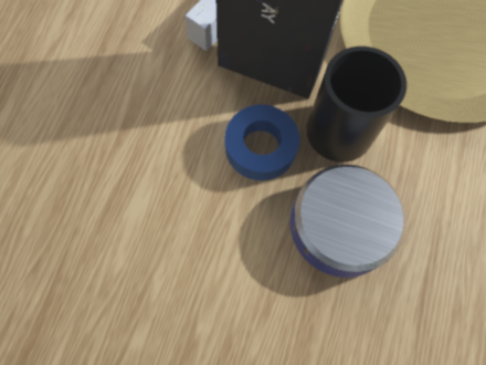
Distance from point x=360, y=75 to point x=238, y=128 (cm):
10.7
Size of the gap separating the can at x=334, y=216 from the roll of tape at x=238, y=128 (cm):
2.3
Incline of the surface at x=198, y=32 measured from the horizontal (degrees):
89
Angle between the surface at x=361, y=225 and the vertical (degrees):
90
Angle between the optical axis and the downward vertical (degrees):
21
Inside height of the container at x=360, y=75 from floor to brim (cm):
7.2
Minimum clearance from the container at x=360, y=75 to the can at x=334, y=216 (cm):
1.5
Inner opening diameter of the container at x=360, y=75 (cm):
5.1
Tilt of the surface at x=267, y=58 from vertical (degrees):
0
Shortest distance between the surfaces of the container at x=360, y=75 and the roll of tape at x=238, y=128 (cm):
1.1
